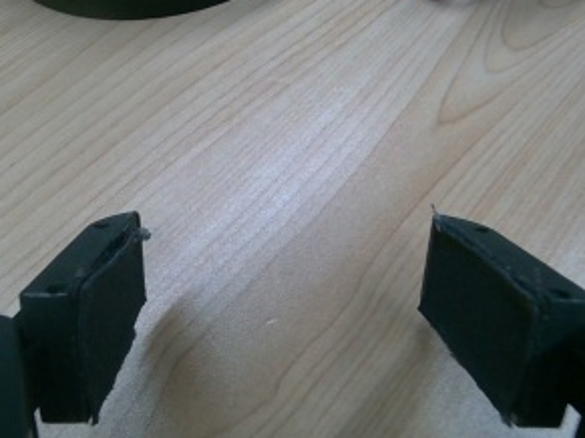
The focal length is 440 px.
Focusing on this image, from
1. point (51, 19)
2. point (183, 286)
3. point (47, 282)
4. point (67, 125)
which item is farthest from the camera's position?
point (51, 19)

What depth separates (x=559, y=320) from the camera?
6.7 centimetres

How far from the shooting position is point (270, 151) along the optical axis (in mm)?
136

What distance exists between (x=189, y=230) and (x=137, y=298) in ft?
0.106

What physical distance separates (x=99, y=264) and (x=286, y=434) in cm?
5.7

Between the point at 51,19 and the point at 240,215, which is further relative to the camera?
the point at 51,19

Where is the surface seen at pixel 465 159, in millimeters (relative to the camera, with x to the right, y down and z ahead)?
(51, -18, 137)

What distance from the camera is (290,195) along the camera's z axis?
128 mm

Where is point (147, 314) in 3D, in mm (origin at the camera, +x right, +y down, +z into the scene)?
(-37, 25, 108)

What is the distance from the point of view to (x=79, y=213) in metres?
0.122

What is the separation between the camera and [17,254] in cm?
11.4

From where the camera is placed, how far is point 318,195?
129 mm

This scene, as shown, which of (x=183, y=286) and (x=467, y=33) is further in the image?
(x=467, y=33)

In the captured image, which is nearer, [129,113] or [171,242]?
[171,242]

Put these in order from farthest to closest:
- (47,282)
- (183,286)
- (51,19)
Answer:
(51,19)
(183,286)
(47,282)

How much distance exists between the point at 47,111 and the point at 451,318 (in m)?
0.138

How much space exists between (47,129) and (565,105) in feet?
0.556

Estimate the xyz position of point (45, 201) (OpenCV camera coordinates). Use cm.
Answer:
(-7.4, -0.5, 12.3)

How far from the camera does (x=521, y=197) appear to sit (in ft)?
0.431

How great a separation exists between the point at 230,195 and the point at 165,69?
2.37 inches

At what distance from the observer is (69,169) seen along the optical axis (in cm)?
12.9

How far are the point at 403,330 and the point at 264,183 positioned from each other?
5.5 cm

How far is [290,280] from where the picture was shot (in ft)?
0.378
